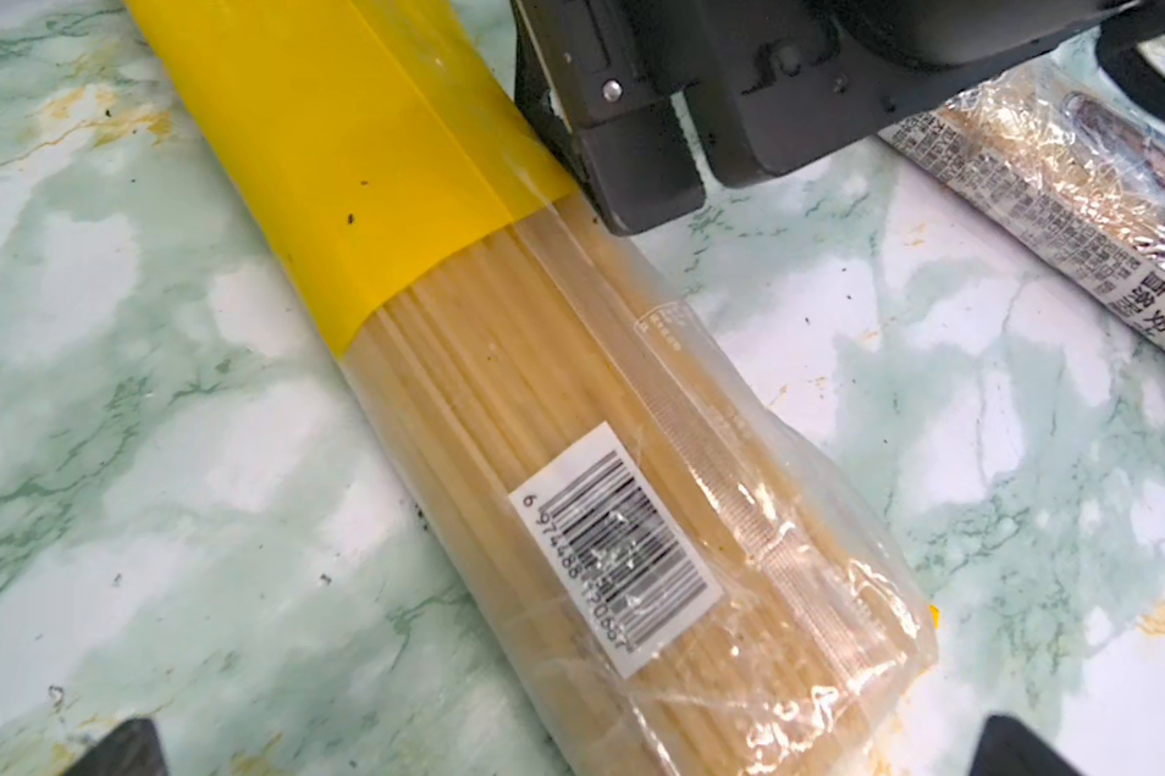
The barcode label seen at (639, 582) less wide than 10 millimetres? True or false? false
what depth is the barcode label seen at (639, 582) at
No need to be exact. about 15 centimetres
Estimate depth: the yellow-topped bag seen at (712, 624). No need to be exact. about 15 centimetres
